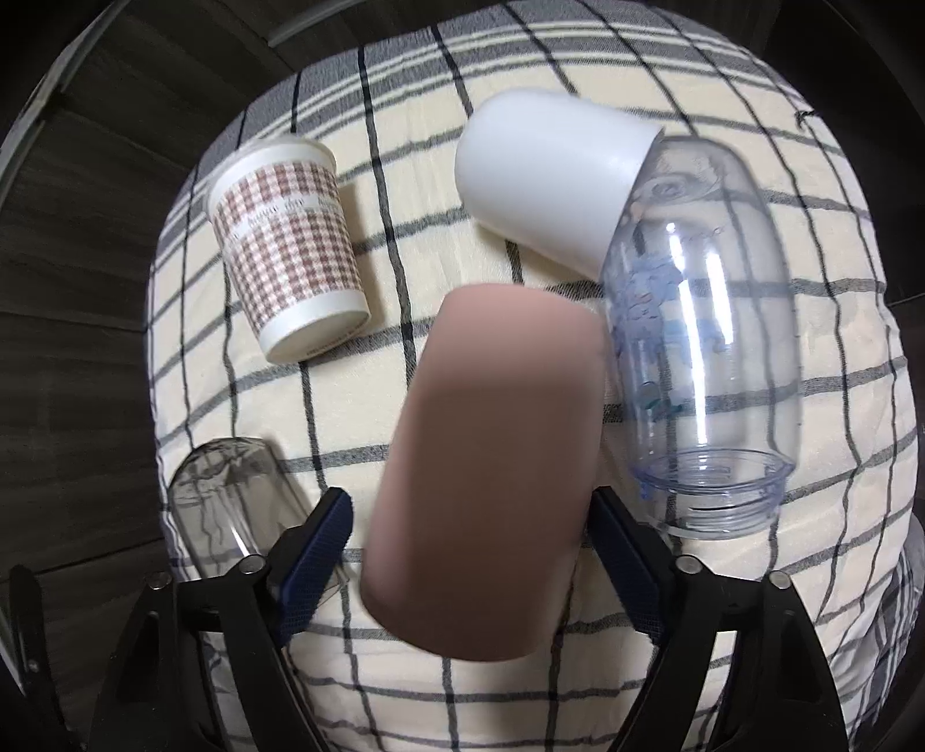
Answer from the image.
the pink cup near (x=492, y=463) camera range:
8.5 centimeters.
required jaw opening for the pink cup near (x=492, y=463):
6.0 centimeters.
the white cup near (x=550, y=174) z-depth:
9.1 centimeters.
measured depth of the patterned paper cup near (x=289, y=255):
12.1 centimeters.
